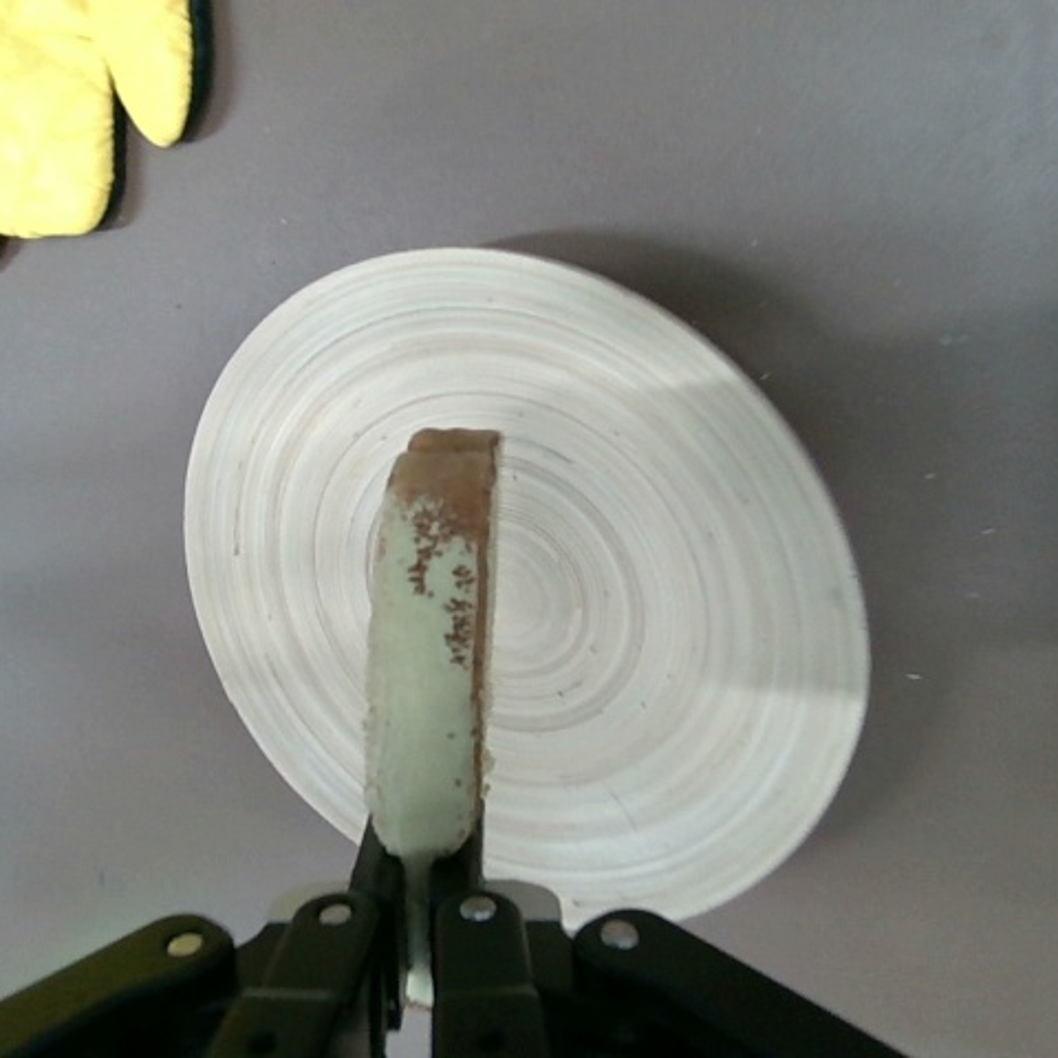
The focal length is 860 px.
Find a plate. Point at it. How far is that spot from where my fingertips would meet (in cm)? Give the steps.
Where the fingertips would meet: at (427, 842), depth ≈ 16.4 cm
Plate: at (682, 651), depth ≈ 33.9 cm
Ahead = object depth - fingertip depth = 33.9 - 16.4 = 17.5 cm
Right of the fingertips ≈ 9.0 cm
Down from the fingertips ≈ -1.2 cm
Total distance = √(ahead² + right² + down²) = √(17.5² + 9.0² + (-1.2)²) = 19.7 cm
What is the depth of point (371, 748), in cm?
13.3
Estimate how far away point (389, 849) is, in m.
0.14
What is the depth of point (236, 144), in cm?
36.7
